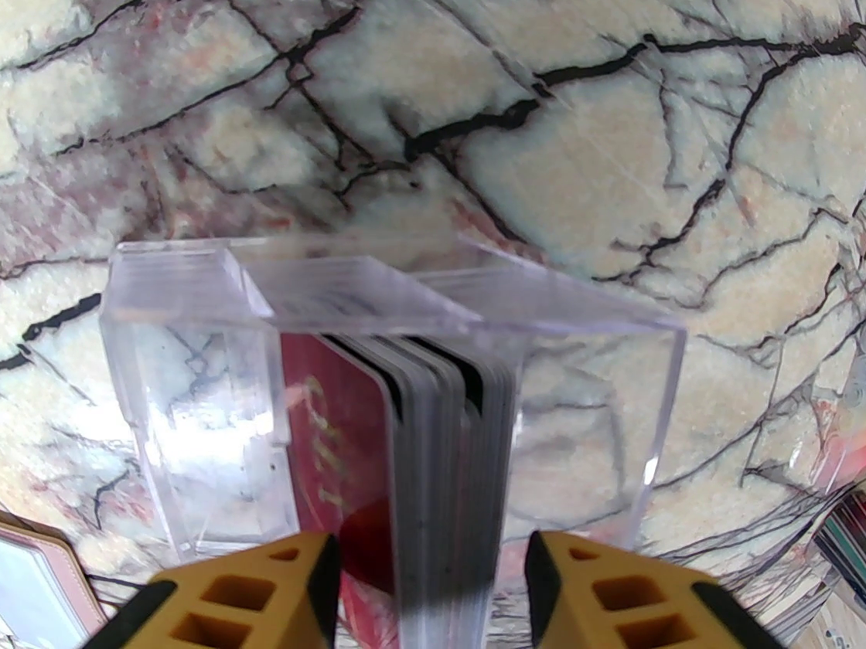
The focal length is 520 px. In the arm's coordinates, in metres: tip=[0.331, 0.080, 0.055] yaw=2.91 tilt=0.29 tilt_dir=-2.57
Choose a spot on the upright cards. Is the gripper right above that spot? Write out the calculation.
Upright cards: at (448, 412)
Going straight down, the gripper lands at: (450, 514)
Error right in the image ≈ -0.002 m
Error up in the image ≈ 0.029 m
Image right, in the arm's axes = (cos(yaw), sin(yaw)) = (cos(2.91), sin(2.91)) = (-0.973, 0.230)
Image up, in the arm's axes = (-sin(yaw), cos(yaw)) = (-0.230, -0.973)
Move = error right × image right + error up × image up = -0.002 × (-0.973, 0.230) + 0.029 × (-0.230, -0.973) = (-0.005, -0.029) m
Goal = tip + move = (0.331, 0.080) + (-0.005, -0.029) = (0.326, 0.051) m
Length of the move = √((-0.005)² + (-0.029)²) = 0.029 m
Lined up (within 0.02 m)? 0.029 ≥ 0.02, so no
